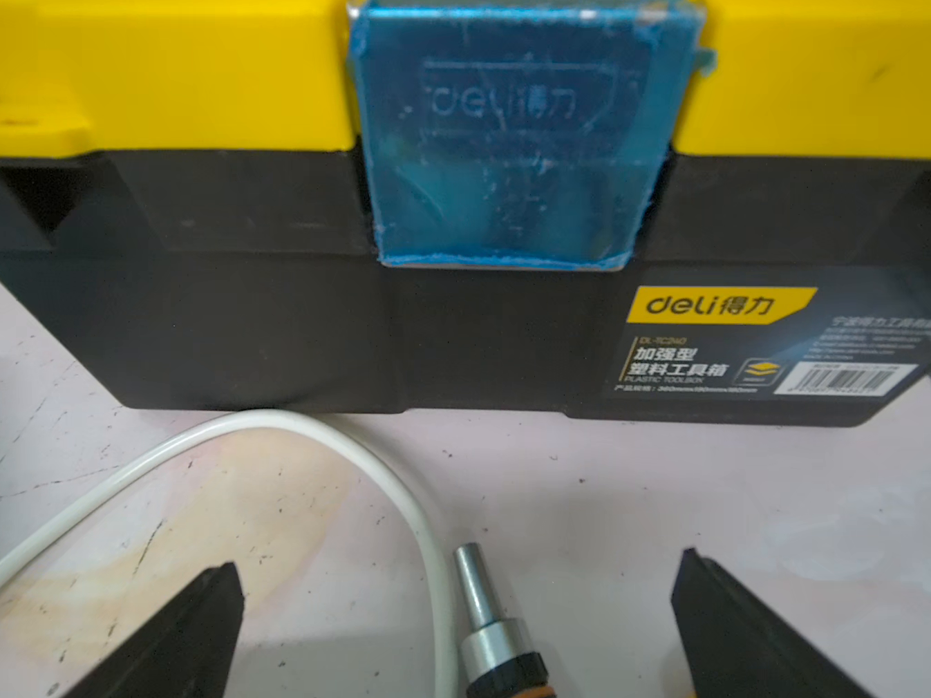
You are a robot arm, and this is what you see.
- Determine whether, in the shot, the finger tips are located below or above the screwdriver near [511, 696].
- above
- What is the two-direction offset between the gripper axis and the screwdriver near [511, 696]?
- right: 0.016 metres, then down: 0.059 metres
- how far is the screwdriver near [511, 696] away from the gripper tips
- approx. 0.062 metres
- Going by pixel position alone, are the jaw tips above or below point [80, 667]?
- above
